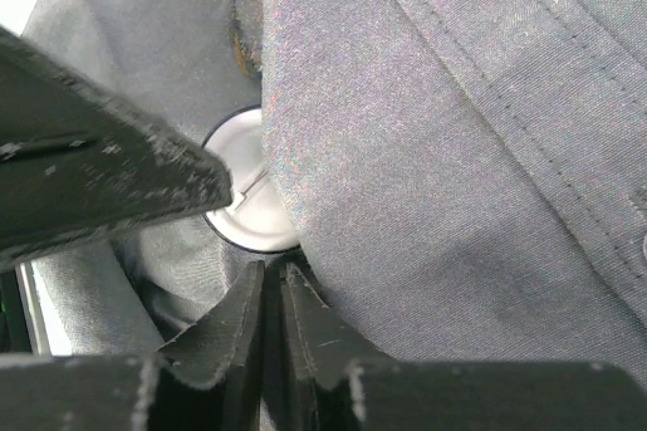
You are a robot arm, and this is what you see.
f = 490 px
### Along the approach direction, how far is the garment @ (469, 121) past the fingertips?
9 millimeters

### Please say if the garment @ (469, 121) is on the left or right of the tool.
right

